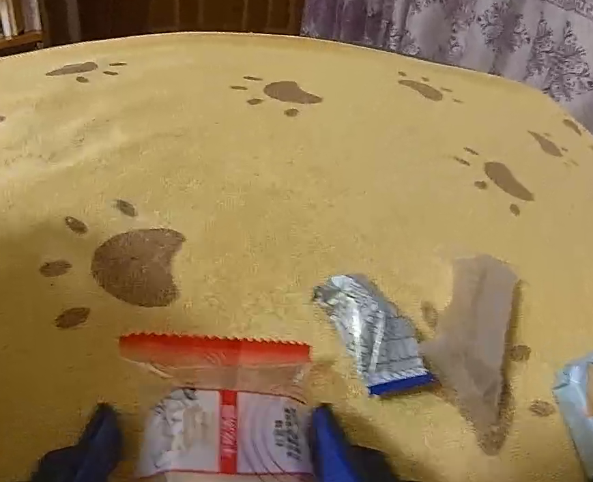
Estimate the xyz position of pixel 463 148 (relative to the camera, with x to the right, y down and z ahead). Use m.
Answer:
(0.125, -0.071, 0.291)

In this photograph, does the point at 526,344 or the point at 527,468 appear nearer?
the point at 527,468

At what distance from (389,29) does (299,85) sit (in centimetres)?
93.4

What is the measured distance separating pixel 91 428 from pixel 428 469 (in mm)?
105

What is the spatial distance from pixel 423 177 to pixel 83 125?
206 millimetres

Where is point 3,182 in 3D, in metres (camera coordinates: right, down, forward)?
(-0.148, -0.036, 0.178)

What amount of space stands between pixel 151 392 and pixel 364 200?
0.469 feet

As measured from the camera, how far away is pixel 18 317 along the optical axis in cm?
12.7

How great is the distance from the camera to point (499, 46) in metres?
0.73

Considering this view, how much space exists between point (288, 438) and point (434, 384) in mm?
71

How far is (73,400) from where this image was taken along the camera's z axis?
4.37 inches

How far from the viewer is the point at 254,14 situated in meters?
1.40

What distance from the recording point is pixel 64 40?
3.902ft

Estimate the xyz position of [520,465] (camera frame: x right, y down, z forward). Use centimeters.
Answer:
(8.8, 7.6, 12.4)

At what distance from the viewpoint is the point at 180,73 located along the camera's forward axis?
0.996ft

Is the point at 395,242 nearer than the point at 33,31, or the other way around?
the point at 395,242

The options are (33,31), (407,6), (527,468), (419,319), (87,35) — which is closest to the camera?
(527,468)

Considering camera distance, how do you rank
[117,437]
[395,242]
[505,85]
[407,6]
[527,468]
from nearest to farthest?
1. [117,437]
2. [527,468]
3. [395,242]
4. [505,85]
5. [407,6]

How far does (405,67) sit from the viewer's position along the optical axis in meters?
0.41

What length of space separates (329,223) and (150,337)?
0.358 feet

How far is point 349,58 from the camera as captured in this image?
0.39m

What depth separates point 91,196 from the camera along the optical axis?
7.15 inches

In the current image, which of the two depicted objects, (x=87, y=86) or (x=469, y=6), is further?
(x=469, y=6)
